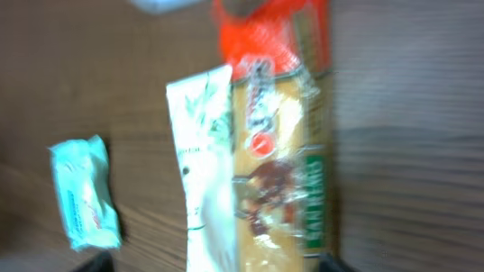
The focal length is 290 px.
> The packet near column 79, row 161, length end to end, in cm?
about 12.5 centimeters
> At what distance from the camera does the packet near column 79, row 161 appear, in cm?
about 32.8 centimeters
